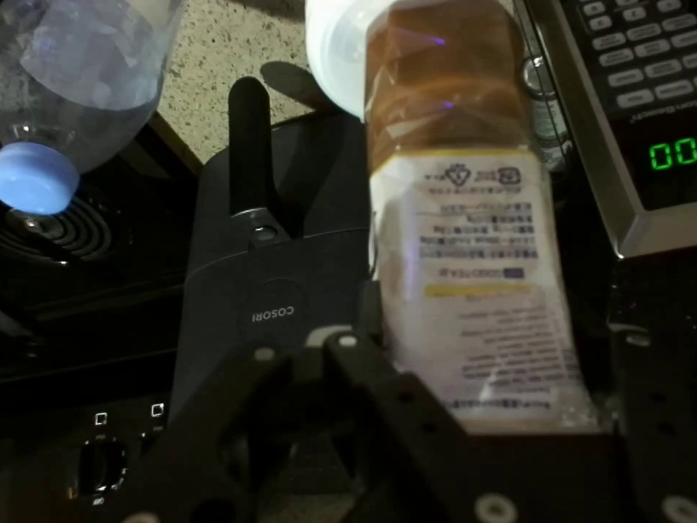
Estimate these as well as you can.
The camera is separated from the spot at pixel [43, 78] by 25.2 centimetres.
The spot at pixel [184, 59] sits 48.5 centimetres from the camera.
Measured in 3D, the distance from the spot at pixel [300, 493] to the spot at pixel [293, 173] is 34.5 centimetres.
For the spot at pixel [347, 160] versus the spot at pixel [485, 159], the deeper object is the spot at pixel [347, 160].
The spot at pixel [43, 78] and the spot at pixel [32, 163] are 4.9 centimetres apart.
